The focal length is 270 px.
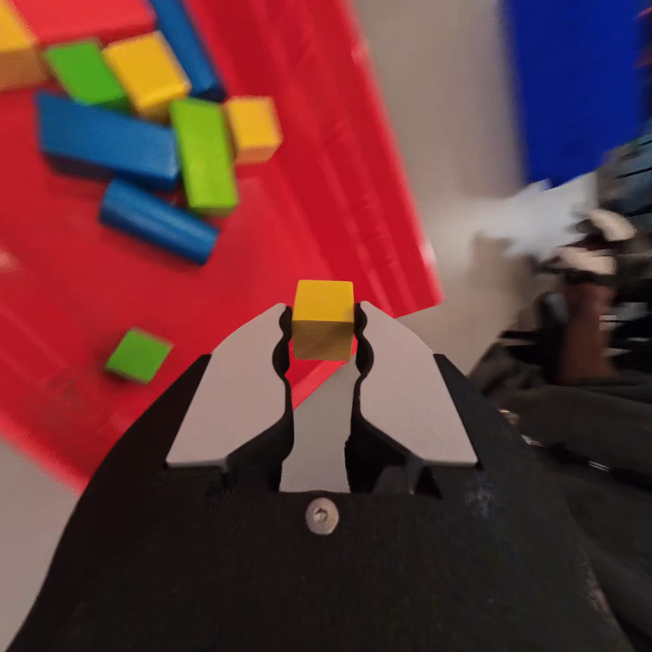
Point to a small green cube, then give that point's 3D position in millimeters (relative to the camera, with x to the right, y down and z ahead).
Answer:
(138, 354), at (-114, 17, 167)

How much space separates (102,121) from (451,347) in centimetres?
41.9

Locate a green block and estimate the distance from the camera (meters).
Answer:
[206,155], 0.175 meters

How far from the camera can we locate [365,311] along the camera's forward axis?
0.382ft

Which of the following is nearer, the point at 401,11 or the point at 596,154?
the point at 401,11

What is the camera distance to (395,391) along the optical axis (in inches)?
3.12

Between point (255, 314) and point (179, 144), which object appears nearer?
point (179, 144)

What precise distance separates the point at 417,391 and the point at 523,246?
557 millimetres

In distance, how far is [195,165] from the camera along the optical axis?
0.564ft

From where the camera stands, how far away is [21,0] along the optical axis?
0.419 ft

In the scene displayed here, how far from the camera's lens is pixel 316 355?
0.142 m

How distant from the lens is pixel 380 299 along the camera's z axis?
0.243 m

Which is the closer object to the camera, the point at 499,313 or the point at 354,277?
the point at 354,277

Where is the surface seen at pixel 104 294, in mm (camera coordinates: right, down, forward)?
(-143, -20, 176)

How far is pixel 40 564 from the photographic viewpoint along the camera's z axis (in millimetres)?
168

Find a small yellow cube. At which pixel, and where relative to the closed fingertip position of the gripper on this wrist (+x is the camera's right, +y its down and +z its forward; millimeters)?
[323, 319], offset (0, 7, -19)

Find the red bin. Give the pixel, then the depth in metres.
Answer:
[289,219], 0.242 metres

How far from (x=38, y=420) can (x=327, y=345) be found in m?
0.113

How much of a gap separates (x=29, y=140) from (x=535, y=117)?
0.604 metres

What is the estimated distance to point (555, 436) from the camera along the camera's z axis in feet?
1.426

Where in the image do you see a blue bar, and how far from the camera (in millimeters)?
(105, 141), 149 millimeters

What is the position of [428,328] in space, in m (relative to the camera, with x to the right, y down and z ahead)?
(0.136, 0.004, 0.364)

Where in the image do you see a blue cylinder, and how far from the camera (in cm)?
(157, 222), 16.5 cm
